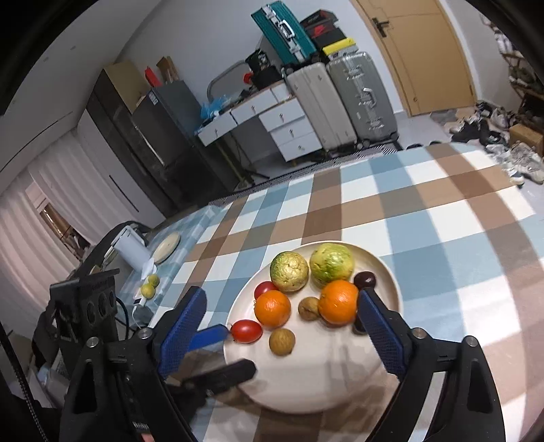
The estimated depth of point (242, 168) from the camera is 219.2 centimetres.
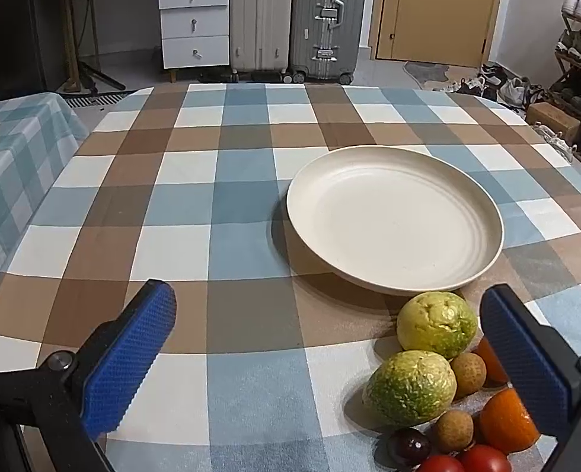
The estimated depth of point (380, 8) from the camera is 192.8 centimetres.
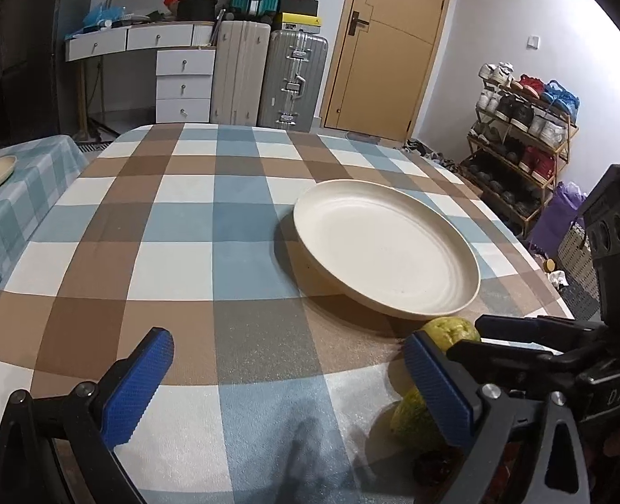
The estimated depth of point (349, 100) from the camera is 210.8 centimetres.
